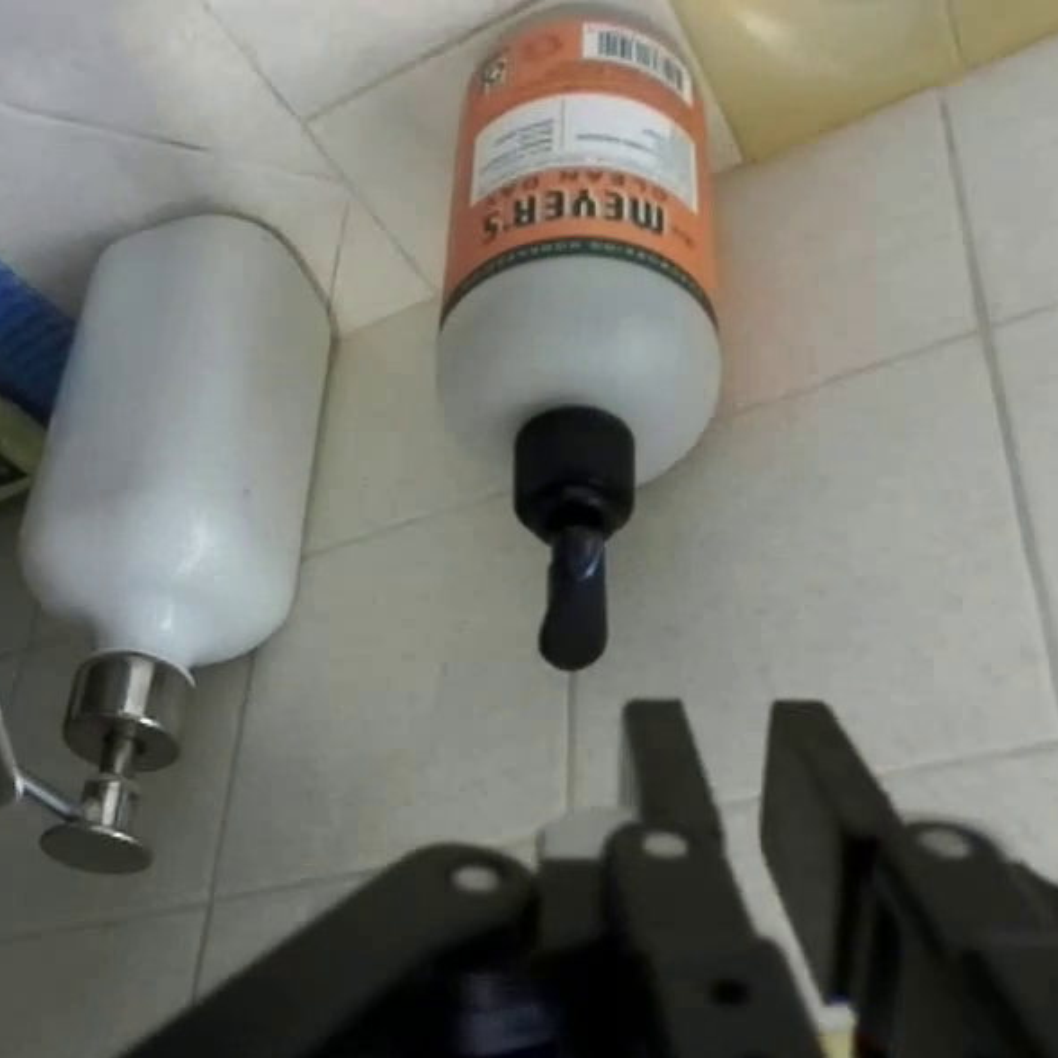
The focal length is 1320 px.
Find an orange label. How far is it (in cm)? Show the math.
Pixel: (582, 132)
Opposite edges: (456, 167), (707, 165)
Size in pixels = √((707 - 456)² + (167 - 165)²) = 251 px
Physical size ≈ 6.1 cm
Depth = focal length · physical size / size in pixels = 1320 · 6.1 / 251 = 32.1 cm
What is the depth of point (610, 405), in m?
0.292
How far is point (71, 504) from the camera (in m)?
0.354
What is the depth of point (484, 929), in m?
0.113
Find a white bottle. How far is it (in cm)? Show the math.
Pixel: (164, 510)
Opposite edges: (23, 524), (298, 563)
Size in pixels = √((298 - 23)² + (563 - 524)²) = 278 px
Physical size ≈ 7.5 cm
Depth = focal length · physical size / size in pixels = 1320 · 7.5 / 278 = 35.6 cm
